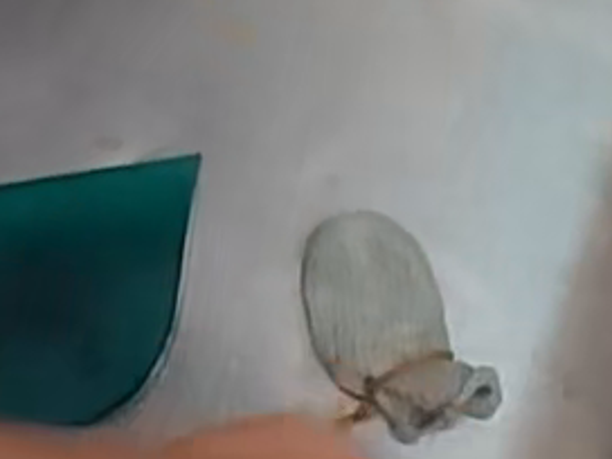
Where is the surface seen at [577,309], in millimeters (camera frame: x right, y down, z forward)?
(63, 19, 310)

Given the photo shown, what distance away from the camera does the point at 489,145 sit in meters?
0.32

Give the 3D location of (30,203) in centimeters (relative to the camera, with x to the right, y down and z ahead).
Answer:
(-6.5, -0.6, 31.9)

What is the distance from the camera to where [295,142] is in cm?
32.0

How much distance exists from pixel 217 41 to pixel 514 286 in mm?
94

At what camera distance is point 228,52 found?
32.6cm

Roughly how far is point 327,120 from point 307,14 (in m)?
0.03

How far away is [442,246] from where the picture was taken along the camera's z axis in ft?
1.03

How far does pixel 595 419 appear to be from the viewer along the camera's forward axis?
30.7 cm

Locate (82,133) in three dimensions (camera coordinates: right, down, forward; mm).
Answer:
(-54, -23, 324)

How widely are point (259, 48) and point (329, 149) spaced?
1.23 inches

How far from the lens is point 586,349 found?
1.013 ft

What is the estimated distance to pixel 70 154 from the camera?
323mm

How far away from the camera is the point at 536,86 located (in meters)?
0.32

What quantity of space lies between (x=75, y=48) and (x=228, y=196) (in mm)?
53

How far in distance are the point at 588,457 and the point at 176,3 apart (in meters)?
0.15

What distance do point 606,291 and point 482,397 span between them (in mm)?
44

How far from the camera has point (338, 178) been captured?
31.8 centimetres
